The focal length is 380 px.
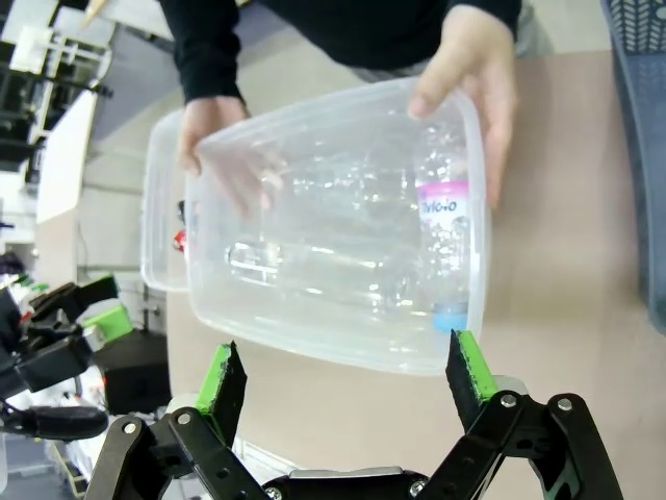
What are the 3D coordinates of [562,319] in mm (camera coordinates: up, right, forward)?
(-65, 243, 347)

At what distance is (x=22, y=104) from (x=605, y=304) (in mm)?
3807

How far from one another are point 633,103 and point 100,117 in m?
3.385

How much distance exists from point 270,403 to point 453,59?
486 mm

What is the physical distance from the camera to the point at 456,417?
1.292ft

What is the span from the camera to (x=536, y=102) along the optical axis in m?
0.368

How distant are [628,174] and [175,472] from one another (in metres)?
0.457

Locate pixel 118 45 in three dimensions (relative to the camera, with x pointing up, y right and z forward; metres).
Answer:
(1.928, -1.957, 2.650)

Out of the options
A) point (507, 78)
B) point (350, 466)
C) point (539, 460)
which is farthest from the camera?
point (350, 466)

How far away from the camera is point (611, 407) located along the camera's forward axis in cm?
30.9

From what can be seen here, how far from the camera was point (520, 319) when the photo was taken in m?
0.369

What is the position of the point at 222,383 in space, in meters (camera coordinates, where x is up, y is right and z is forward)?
(-0.041, -0.037, 0.116)

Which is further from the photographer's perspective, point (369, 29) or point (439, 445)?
point (369, 29)

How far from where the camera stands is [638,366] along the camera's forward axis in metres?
0.299

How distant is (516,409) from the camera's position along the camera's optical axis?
0.091 m

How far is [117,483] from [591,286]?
420 mm

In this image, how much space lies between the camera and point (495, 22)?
0.828ft

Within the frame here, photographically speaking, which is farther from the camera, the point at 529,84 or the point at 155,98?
the point at 155,98

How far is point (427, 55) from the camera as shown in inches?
21.78

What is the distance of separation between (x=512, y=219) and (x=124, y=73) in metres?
3.180

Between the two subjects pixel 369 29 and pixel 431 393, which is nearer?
pixel 431 393

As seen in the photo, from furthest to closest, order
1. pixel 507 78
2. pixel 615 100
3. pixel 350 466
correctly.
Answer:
1. pixel 350 466
2. pixel 615 100
3. pixel 507 78

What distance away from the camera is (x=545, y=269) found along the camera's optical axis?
360 mm
